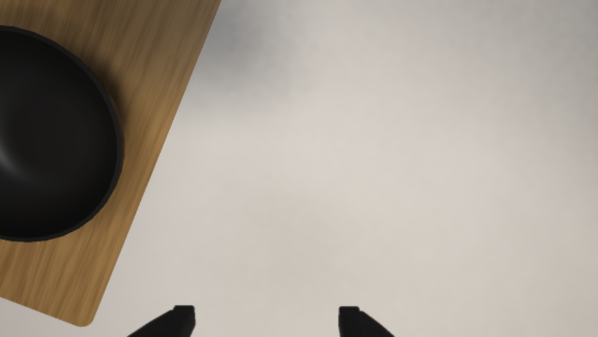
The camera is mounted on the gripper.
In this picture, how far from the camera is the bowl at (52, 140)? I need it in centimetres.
25.2

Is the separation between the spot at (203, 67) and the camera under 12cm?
No.

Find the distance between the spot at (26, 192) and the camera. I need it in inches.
10.0

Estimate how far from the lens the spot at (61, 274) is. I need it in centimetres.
27.7

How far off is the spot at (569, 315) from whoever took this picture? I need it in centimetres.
29.5

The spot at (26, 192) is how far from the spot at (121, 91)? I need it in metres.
0.102

